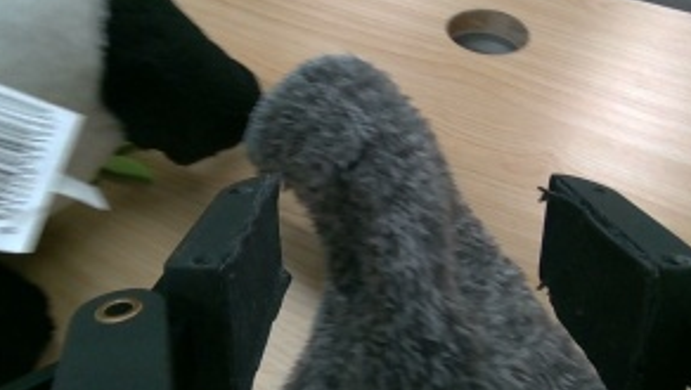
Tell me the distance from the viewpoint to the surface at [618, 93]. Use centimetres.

About 26.4 centimetres

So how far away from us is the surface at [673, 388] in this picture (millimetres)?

About 70 millimetres

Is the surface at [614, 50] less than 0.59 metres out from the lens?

Yes

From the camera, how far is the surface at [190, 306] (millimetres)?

About 69 millimetres

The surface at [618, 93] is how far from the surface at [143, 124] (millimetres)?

About 233 millimetres

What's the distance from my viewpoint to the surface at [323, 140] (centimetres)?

About 14.4 centimetres

